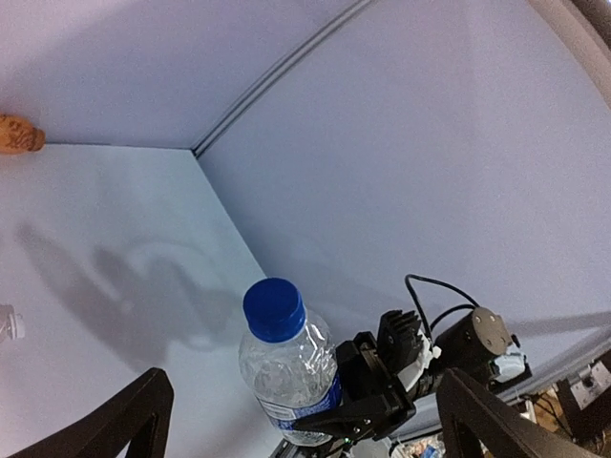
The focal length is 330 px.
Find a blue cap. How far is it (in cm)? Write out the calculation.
Location: (274, 308)
Edges: (264, 278), (284, 341)
Apparent size = √((284 - 264)² + (341 - 278)²) = 66 px
Real size ≈ 3.3 cm
Depth = focal length · real size / apparent size = 330 · 3.3 / 66 = 16.5 cm
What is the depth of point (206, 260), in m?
0.669
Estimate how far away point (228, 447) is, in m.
0.435
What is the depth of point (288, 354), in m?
0.170
